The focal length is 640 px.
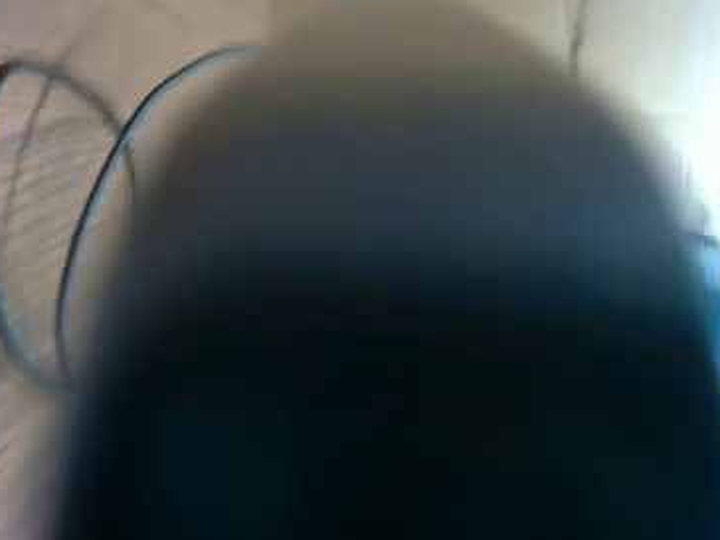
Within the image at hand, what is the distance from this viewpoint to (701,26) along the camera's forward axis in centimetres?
88.7

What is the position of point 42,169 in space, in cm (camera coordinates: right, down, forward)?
(-16.3, -5.2, 33.8)

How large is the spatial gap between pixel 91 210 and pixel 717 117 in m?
0.88

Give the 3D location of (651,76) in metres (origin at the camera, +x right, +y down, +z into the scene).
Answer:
(0.422, -0.280, 0.908)

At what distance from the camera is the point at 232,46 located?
0.72 meters

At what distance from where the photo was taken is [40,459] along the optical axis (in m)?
0.34

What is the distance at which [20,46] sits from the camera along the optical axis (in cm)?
31.5

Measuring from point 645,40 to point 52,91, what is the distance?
82.7 cm

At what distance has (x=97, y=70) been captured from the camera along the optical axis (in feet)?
1.31

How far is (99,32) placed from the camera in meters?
0.40

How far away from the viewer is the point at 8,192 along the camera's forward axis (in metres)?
0.31

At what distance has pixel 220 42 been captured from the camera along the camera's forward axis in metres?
0.67

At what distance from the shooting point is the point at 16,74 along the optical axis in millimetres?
314

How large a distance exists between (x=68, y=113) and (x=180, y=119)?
0.19 metres

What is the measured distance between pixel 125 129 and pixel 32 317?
15.9 cm

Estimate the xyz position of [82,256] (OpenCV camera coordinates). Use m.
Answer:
(-0.163, -0.008, 0.385)
